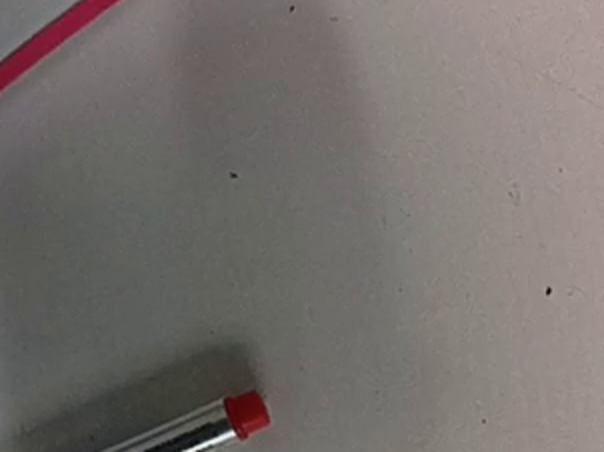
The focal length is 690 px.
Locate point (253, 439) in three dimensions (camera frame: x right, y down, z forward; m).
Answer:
(-0.011, 0.050, 0.157)

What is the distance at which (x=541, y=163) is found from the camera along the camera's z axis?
0.162 meters

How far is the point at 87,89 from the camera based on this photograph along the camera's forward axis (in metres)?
0.168

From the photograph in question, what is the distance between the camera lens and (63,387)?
0.523 feet

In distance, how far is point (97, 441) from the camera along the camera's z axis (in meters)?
0.158

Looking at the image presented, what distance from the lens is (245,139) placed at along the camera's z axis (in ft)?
0.541

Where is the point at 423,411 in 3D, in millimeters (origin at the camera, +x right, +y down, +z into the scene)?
(29, 43, 157)

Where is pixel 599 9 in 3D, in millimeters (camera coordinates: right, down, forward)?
(79, -57, 166)

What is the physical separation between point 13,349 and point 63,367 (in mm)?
15

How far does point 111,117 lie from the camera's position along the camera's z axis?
6.56 inches

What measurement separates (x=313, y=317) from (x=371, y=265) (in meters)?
0.018

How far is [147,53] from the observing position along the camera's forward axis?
16.8cm

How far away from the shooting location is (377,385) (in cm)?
15.8

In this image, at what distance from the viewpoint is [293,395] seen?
158 mm

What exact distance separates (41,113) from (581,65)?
0.138 metres

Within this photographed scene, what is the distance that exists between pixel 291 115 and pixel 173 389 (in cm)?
7.2

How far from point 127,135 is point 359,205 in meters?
0.059

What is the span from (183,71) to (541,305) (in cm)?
10.3
